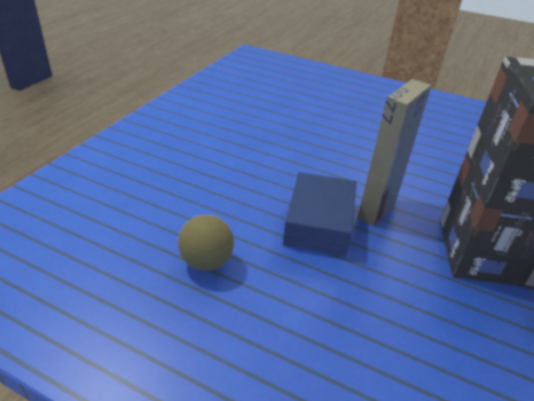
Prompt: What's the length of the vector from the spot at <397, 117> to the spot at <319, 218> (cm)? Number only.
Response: 12.6

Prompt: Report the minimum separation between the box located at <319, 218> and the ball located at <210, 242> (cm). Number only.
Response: 5.8

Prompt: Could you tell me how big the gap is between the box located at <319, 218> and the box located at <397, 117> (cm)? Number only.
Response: 0.8

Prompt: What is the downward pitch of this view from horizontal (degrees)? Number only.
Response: 37

